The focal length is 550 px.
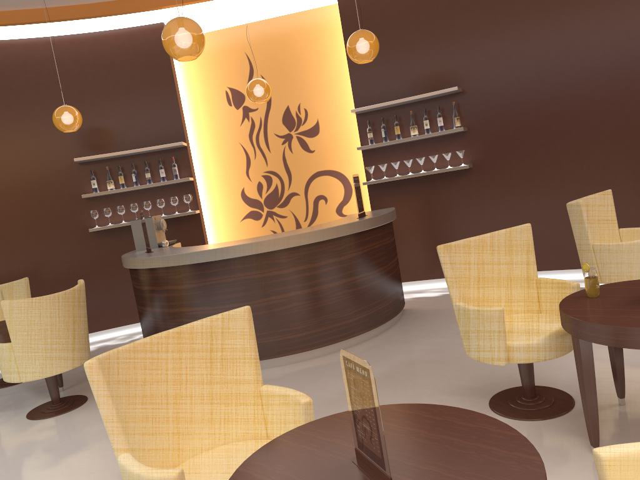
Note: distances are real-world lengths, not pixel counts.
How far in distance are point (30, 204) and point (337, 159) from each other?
393cm

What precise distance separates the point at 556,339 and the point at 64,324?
11.8 ft

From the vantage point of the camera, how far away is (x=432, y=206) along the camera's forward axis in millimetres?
6654

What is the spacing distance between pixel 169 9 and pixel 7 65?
2.05 m

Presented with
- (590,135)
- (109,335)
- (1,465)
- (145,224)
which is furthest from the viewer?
(109,335)

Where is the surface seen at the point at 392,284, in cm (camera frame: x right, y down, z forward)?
(71, 44, 542)

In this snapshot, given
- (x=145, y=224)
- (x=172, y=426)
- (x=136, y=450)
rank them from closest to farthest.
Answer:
1. (x=136, y=450)
2. (x=172, y=426)
3. (x=145, y=224)

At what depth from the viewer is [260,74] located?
764 cm

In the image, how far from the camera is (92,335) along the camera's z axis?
23.5ft

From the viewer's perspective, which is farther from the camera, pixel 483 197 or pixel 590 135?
pixel 483 197

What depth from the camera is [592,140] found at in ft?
18.8

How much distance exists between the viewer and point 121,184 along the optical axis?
6917mm

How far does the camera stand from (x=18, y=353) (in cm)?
426

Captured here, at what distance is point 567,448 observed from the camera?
2.72 meters

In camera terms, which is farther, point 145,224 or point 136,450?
point 145,224

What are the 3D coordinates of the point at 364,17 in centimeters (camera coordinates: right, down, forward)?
(53, -264, 658)

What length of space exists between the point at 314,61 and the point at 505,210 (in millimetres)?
3262

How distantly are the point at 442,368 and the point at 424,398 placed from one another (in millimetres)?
528

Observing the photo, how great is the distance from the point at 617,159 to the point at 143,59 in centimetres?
561

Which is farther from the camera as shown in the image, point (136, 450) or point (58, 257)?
point (58, 257)

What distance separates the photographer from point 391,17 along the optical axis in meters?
6.48

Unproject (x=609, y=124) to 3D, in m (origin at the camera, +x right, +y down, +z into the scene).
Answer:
(2.92, -1.17, 5.61)

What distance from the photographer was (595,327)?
243 cm
